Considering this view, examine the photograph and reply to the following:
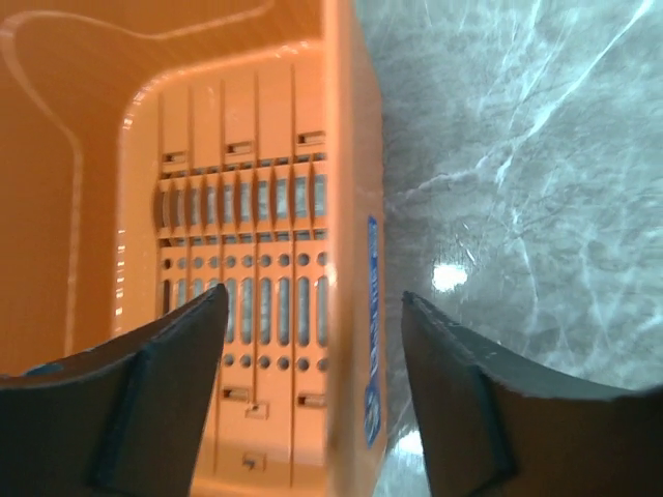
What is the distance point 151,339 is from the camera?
0.094 metres

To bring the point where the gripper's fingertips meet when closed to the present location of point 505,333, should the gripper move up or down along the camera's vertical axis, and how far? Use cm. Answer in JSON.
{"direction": "down", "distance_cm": 3.8}

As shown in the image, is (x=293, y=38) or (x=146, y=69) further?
(x=146, y=69)

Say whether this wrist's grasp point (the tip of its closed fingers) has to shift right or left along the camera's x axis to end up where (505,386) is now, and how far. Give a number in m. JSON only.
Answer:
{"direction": "right", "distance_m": 0.035}

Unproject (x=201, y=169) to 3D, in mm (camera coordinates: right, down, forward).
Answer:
(-107, -68, 338)

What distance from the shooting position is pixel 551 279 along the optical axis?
26.6 centimetres

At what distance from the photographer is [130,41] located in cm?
31.0

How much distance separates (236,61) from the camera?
33.1 cm

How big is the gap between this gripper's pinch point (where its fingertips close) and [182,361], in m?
0.056

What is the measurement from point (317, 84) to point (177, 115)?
0.418 ft

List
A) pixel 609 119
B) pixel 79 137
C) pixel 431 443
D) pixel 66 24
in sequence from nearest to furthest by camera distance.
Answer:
pixel 431 443, pixel 609 119, pixel 66 24, pixel 79 137

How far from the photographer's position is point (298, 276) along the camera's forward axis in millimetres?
305

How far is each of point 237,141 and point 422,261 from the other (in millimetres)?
174

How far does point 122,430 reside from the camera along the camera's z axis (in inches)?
2.96

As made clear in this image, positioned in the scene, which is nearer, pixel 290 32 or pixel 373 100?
pixel 373 100

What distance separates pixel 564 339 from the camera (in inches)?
10.24

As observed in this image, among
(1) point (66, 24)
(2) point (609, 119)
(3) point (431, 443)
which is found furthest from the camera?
(1) point (66, 24)

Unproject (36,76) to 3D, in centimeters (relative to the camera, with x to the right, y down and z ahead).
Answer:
(-21.3, -12.7, 29.1)

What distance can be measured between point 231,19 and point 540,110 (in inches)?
9.02

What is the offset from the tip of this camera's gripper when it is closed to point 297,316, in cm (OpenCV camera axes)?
(-1.8, 3.1, 15.2)

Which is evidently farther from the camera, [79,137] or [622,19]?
[79,137]

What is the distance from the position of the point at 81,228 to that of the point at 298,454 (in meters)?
0.247

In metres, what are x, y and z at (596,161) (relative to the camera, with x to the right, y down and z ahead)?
(0.174, -0.059, 0.263)

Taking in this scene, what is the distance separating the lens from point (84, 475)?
0.224 ft

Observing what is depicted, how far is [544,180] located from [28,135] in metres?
0.367

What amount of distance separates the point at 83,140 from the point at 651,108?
413mm

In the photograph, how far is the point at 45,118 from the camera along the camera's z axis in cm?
30.3
